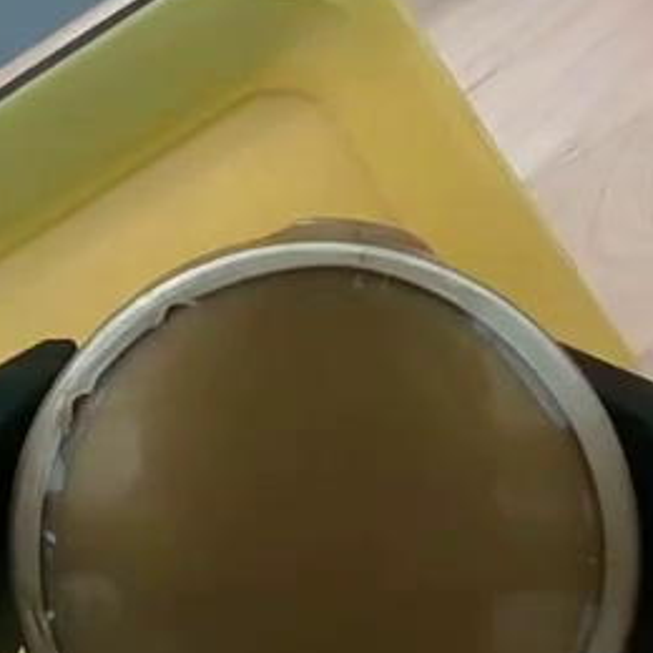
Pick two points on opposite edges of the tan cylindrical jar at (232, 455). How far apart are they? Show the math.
Actual size ≈ 5.5 cm
Opposite edges: (21, 455), (624, 455)
Apparent size = 624 − 21 = 603 px
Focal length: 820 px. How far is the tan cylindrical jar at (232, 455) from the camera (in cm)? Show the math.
Distance = focal length × actual size / apparent size = 820 × 5.5 / 603 = 7.5 cm
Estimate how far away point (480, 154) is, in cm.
13.3
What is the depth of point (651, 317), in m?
0.191
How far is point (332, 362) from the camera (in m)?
0.071
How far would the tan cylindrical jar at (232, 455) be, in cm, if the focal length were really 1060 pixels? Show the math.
Distance = focal length × actual size / apparent size = 1060 × 5.5 / 603 = 9.7 cm
